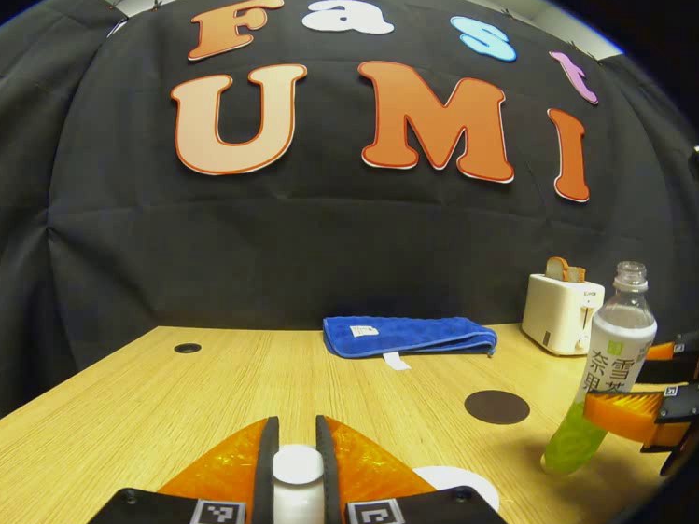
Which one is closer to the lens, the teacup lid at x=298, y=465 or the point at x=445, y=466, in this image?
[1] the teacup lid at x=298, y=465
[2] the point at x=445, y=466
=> [1] the teacup lid at x=298, y=465
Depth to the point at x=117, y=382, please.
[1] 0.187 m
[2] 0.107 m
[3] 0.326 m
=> [3] 0.326 m
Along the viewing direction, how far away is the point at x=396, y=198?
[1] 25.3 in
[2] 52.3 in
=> [1] 25.3 in
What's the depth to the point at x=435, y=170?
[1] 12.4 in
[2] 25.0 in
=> [2] 25.0 in
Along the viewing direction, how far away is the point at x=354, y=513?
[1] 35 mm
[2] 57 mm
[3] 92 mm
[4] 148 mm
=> [2] 57 mm
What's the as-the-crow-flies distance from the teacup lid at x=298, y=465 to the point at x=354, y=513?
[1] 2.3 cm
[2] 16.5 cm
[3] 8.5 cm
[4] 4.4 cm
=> [4] 4.4 cm
